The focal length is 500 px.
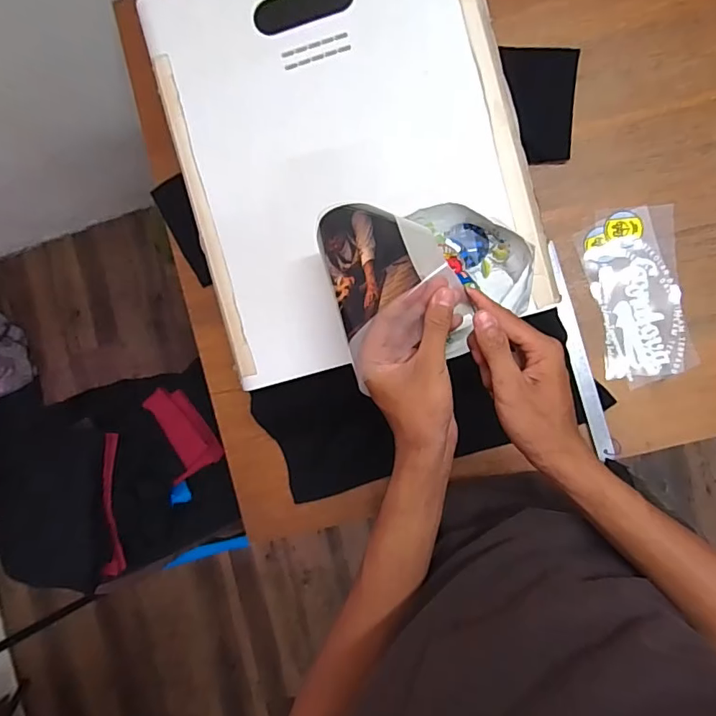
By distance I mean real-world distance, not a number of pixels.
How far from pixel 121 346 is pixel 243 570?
0.852 metres

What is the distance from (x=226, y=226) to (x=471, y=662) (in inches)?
21.04

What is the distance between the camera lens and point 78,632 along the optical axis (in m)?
1.685

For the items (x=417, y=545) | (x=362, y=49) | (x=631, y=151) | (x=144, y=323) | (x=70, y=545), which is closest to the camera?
(x=417, y=545)

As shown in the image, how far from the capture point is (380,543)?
0.384m

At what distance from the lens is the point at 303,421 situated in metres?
0.734

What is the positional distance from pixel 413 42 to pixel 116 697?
205.8 cm

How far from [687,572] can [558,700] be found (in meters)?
0.156

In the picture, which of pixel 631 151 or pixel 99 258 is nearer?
pixel 631 151

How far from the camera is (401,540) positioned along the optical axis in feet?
1.255

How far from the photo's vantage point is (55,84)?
1505 millimetres

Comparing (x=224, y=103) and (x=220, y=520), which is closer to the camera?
(x=224, y=103)

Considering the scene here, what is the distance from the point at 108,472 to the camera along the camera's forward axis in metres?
0.897

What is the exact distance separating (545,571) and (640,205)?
594 millimetres

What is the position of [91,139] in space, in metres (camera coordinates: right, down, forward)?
(-0.834, -0.689, 1.684)

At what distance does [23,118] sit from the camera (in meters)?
1.530

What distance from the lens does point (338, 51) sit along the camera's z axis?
60.7cm

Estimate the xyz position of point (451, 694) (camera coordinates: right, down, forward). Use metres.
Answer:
(0.050, 0.179, 0.255)

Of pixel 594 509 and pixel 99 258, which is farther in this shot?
pixel 99 258

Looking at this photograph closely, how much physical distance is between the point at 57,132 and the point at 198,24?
1.245 m

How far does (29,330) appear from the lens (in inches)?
72.07

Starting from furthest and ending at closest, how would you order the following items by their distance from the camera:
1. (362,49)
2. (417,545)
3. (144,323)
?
(144,323)
(362,49)
(417,545)

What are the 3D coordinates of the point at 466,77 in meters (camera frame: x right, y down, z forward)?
(0.128, -0.326, 0.579)
